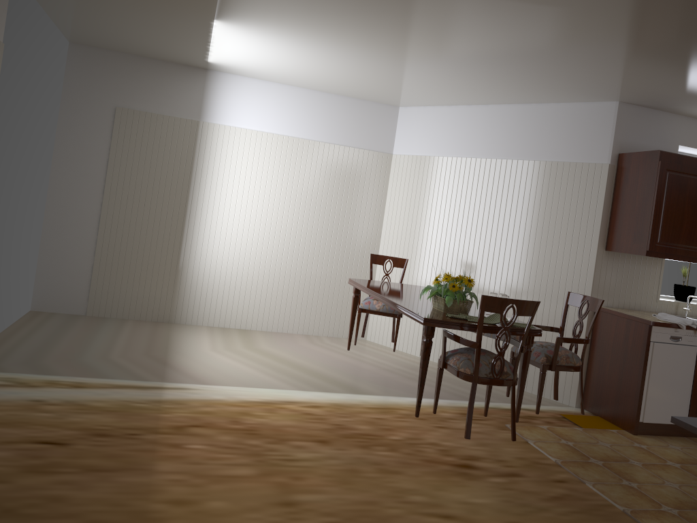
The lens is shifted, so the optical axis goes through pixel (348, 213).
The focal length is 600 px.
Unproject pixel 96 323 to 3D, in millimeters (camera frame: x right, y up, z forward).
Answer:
(-2223, -970, 5317)

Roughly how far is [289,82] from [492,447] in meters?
3.77

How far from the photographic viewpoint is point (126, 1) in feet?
13.1

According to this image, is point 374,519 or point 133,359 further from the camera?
point 133,359

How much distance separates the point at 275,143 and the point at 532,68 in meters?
2.68

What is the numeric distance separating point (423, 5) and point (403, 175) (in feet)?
9.65

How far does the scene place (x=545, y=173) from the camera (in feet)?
16.8

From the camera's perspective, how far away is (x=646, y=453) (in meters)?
3.86

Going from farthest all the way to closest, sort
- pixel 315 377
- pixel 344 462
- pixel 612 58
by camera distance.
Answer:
pixel 315 377
pixel 612 58
pixel 344 462

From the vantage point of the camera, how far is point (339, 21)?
3.78m

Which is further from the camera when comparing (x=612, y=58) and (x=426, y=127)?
(x=426, y=127)

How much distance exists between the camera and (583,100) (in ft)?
16.1

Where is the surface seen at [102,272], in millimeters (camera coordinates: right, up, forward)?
(-2278, -550, 5570)

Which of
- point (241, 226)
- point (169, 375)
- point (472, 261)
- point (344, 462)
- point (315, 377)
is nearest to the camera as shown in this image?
point (344, 462)

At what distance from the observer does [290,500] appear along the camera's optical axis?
259 centimetres

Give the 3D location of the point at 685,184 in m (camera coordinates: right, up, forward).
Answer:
(2.47, 0.21, 4.42)

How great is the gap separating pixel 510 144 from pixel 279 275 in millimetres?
2546

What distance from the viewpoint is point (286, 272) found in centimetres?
602

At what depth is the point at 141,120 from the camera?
18.4 feet

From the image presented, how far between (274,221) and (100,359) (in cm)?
221

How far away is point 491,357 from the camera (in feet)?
10.7

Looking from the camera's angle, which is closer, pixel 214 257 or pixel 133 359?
pixel 133 359

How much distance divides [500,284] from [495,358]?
2246 mm
